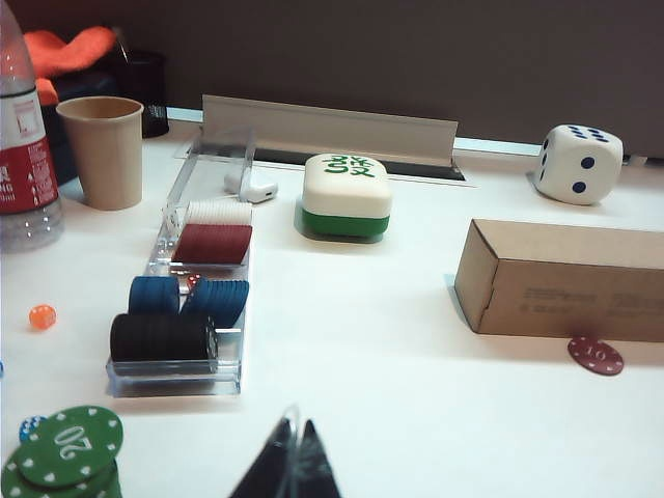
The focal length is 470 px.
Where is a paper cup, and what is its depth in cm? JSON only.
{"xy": [102, 125], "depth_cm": 41.7}
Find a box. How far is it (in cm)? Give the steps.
Pixel: (531, 279)
Endpoints: (558, 336), (563, 226)
Span in the image = √((563 - 558)² + (336 - 226)²) = 110 px
Real span ≈ 8.7 cm
Distance = focal length × real span / span in the image = 470 × 8.7 / 110 = 37.2 cm
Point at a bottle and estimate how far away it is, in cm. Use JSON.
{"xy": [31, 212], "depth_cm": 37.8}
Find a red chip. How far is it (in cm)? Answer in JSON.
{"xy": [588, 352], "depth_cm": 35.2}
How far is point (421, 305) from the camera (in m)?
0.38
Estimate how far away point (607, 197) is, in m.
0.64
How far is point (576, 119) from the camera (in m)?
0.72
